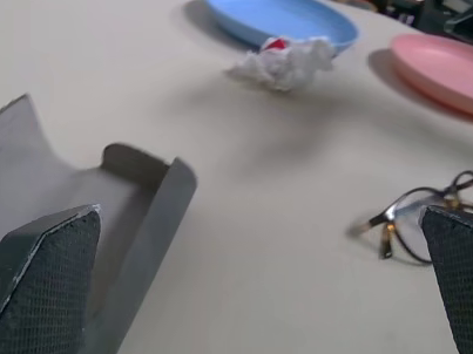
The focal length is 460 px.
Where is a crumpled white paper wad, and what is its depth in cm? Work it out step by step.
Location: (286, 61)
Edges: (240, 63), (331, 65)
Apparent span = sqrt((331 - 240)**2 + (65 - 63)**2) = 91 px
Real span ~ 8.5 cm
Depth = focal length * real span / apparent span = 460 * 8.5 / 91 = 43.0 cm
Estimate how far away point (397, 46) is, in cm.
56.4
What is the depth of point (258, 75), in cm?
42.7
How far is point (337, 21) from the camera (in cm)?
58.5
